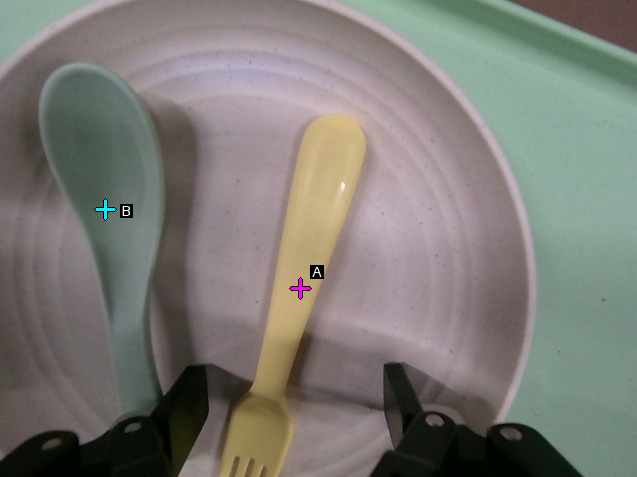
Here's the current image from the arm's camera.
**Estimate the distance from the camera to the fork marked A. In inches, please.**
Around 5.6 in.

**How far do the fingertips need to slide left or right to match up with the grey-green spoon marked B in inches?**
From here, 2.6 in to the left.

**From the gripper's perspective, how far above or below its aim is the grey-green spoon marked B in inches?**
2.9 in up.

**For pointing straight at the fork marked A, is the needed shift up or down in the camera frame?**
Up, toward the fork marked A.

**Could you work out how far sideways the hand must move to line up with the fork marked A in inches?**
Just about 0.1 in to the right.

